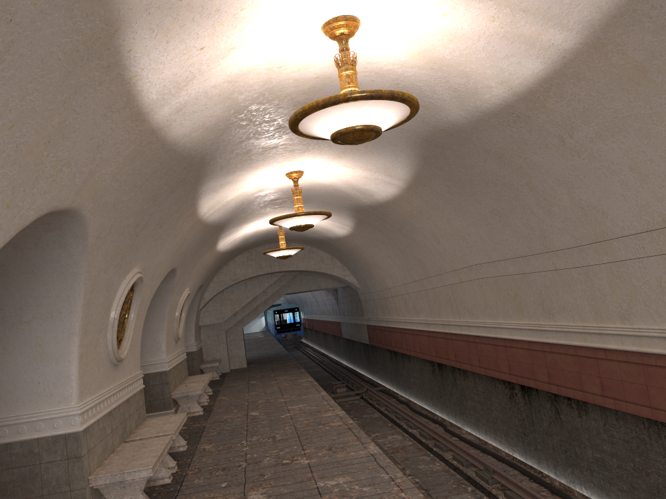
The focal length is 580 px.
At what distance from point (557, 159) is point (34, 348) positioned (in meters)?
5.45

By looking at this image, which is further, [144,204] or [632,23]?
[144,204]

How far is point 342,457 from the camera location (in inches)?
276

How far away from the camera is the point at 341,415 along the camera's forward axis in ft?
31.5

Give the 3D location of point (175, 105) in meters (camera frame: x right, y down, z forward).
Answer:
(-1.27, -1.16, 4.66)

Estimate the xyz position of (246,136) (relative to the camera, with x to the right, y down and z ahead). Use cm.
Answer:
(-99, -129, 658)

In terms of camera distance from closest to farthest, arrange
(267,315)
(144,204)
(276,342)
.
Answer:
1. (144,204)
2. (276,342)
3. (267,315)

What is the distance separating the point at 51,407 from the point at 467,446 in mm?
7382

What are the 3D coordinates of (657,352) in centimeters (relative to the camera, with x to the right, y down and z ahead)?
(312, 99, 555)

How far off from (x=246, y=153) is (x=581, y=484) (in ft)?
19.8

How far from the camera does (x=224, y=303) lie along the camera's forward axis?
752 inches

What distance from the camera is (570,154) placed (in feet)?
18.2

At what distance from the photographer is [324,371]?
84.0 feet

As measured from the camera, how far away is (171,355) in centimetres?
1211

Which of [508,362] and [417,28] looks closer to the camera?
[417,28]

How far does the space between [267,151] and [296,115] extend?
347cm

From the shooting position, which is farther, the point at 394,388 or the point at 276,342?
the point at 276,342

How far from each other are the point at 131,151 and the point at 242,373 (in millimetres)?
14514

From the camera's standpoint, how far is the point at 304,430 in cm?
883

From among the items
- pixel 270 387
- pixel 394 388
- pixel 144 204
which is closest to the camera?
pixel 144 204

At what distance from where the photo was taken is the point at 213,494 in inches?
245

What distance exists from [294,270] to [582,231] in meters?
13.3

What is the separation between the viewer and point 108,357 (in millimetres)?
6876
